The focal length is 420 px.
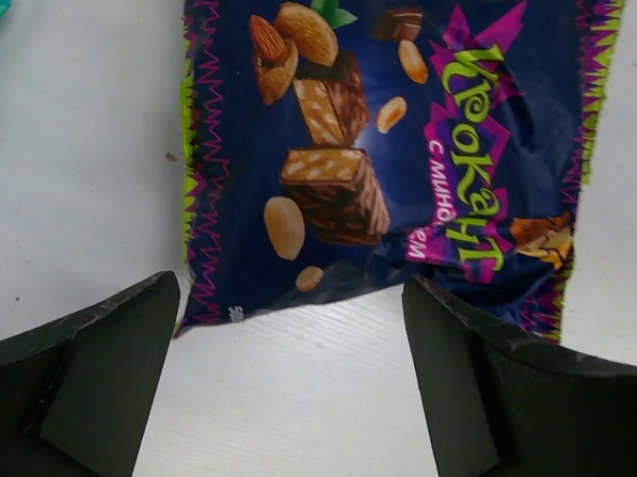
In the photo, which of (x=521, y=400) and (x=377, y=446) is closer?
(x=521, y=400)

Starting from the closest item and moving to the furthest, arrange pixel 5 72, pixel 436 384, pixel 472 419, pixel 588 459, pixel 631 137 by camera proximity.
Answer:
1. pixel 588 459
2. pixel 472 419
3. pixel 436 384
4. pixel 5 72
5. pixel 631 137

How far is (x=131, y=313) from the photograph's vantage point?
0.365 ft

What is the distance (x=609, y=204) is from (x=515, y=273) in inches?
5.19

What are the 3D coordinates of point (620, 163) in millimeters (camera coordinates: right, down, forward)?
(206, -51, 290)

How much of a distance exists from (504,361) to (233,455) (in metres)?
0.26

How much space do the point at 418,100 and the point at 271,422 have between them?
221mm

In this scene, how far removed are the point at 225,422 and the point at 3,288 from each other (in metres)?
0.15

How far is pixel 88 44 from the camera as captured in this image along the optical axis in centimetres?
20.8

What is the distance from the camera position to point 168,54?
21.7cm

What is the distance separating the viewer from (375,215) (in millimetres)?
176

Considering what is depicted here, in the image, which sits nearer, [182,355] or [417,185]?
[417,185]

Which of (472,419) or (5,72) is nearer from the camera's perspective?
(472,419)

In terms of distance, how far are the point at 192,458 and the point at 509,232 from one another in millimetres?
242

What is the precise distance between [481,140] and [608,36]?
0.09m

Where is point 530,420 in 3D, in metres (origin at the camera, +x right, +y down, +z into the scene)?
(0.034, 0.029, 0.067)

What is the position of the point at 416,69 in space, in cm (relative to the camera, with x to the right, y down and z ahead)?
(4.2, -7.2, 18.0)

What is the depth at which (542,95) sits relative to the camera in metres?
0.21

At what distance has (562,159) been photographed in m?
0.22

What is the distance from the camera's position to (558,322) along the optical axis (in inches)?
8.75

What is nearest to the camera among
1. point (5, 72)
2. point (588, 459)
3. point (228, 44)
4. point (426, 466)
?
point (588, 459)

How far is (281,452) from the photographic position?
288 millimetres

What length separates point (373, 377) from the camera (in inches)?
11.38
